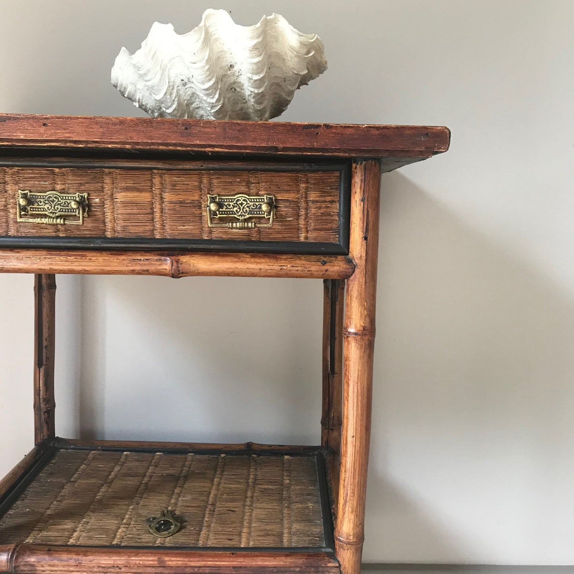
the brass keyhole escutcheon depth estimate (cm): 101.3
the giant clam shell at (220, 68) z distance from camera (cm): 90.6
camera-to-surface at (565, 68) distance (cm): 122.0
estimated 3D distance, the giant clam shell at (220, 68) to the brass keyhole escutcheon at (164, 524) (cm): 57.8
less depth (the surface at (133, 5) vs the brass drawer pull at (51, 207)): brass drawer pull at (51, 207)
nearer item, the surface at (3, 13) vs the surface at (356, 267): surface at (356, 267)
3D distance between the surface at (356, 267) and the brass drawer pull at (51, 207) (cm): 36.0
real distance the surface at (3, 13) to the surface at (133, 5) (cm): 20.3
